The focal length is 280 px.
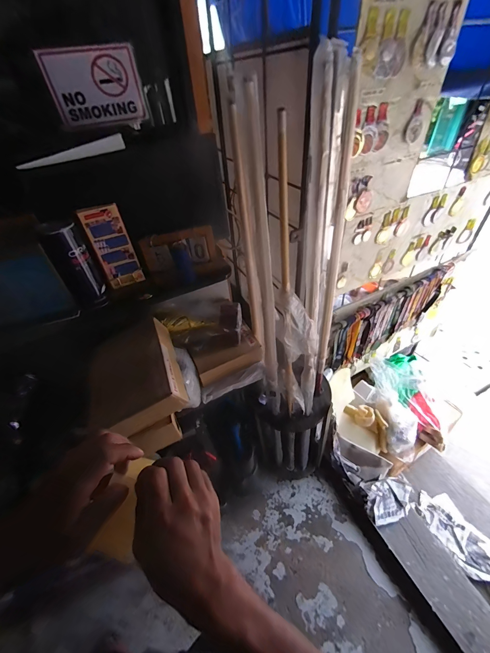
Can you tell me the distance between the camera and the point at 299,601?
1.010 meters

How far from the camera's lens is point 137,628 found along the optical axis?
0.980 m

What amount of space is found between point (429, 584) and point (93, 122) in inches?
70.18

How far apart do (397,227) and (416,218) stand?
0.289 ft

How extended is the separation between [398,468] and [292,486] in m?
0.495

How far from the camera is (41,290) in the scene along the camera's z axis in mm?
636

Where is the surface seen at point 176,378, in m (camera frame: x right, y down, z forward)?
(-0.161, 0.123, 0.651)

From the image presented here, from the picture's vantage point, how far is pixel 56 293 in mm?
655

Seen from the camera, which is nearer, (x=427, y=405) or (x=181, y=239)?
(x=181, y=239)

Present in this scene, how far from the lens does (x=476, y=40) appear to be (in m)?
0.775

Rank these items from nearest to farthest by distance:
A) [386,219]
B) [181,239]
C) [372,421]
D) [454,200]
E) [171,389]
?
1. [171,389]
2. [181,239]
3. [386,219]
4. [454,200]
5. [372,421]

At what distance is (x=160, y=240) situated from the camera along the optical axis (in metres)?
0.733

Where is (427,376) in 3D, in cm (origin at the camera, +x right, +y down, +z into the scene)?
(144.0, 39.3, 217.7)

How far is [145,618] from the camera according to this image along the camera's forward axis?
3.263ft

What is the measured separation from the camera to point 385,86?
2.142ft

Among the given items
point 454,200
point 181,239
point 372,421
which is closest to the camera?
point 181,239

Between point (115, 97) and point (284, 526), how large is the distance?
1.557 metres

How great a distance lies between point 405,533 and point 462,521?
1.135 ft

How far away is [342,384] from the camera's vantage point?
137.3 cm

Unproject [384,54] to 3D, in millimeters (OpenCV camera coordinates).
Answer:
(305, -595, 603)

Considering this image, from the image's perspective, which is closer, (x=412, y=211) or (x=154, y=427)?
(x=154, y=427)

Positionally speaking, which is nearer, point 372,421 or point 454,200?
point 454,200

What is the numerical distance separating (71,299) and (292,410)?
749 mm
